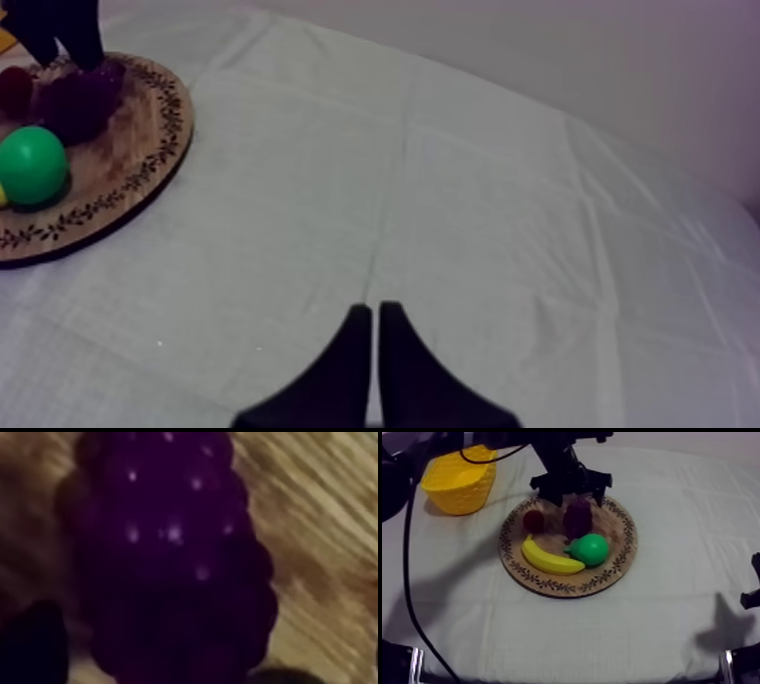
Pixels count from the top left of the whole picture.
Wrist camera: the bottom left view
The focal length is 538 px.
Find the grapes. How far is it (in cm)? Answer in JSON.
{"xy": [169, 541], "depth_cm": 16.0}
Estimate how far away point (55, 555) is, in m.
0.200
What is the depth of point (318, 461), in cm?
21.5
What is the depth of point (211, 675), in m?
0.168
